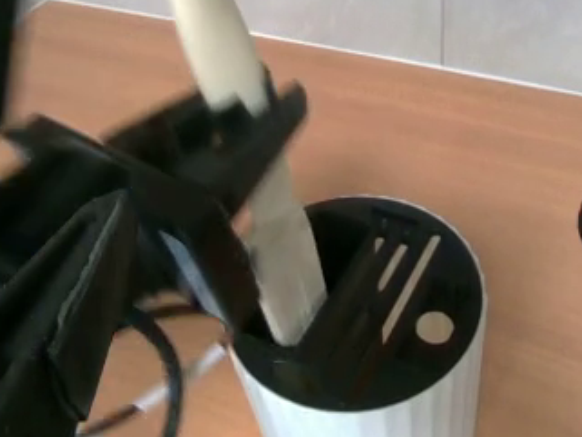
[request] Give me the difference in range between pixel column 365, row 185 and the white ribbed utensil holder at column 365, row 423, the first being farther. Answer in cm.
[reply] ~37.5 cm
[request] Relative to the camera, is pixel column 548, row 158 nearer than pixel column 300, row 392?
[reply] no
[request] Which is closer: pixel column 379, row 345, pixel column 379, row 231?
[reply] pixel column 379, row 345
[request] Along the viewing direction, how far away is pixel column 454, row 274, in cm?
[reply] ~33.6 cm
